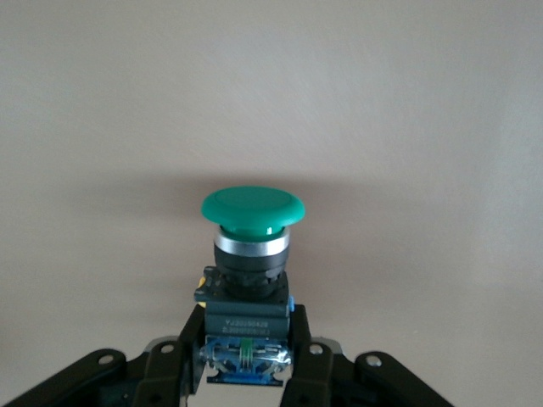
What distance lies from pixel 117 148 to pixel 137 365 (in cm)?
15.5

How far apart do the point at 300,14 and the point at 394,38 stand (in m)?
0.062

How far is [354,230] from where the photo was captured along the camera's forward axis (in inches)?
9.08

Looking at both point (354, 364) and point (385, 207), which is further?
point (385, 207)

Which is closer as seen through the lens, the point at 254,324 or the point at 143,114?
the point at 254,324

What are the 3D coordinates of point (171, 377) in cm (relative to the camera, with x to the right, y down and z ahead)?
(-3.0, 5.2, 9.7)

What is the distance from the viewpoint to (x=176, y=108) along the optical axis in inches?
8.59

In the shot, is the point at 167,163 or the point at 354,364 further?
the point at 167,163

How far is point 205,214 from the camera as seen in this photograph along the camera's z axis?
122 mm

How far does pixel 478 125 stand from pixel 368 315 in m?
0.153

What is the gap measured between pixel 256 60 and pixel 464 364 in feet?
0.880

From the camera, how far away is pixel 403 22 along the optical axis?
20.7 cm

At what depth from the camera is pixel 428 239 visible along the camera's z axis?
231 millimetres

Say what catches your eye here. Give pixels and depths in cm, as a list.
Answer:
- button [252,281]: 12.0 cm

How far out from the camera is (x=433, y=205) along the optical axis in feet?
0.744

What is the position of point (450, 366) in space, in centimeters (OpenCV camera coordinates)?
(13.5, 12.4, 24.8)

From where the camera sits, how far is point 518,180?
0.223m

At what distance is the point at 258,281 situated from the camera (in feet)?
0.396
